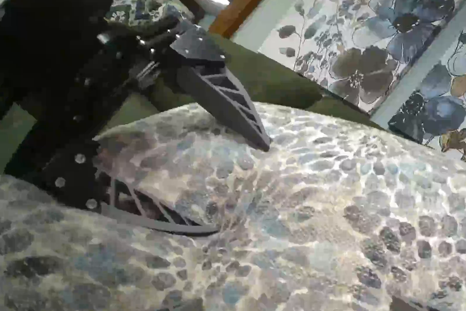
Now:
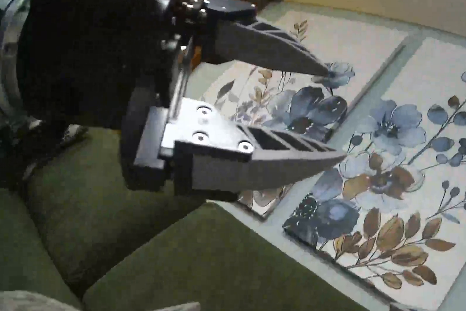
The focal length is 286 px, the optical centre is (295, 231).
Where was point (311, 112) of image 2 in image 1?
[416, 8]
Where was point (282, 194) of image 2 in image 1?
[388, 92]
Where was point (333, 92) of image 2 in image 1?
out of view
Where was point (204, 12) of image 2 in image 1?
moved
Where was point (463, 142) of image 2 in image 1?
out of view
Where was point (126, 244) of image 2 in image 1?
hidden
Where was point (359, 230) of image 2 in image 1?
out of view
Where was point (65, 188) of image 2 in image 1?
hidden
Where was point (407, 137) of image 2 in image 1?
out of view
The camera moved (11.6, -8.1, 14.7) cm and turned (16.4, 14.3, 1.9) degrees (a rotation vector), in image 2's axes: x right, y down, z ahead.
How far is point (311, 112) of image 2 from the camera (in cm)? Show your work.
In image 1: (416, 8)
Lens distortion: too large to triangulate
Estimated depth ≈ 129.1 cm
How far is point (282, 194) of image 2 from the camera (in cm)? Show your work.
In image 1: (388, 92)
Lens distortion: too large to triangulate
Estimated depth ≈ 117.6 cm
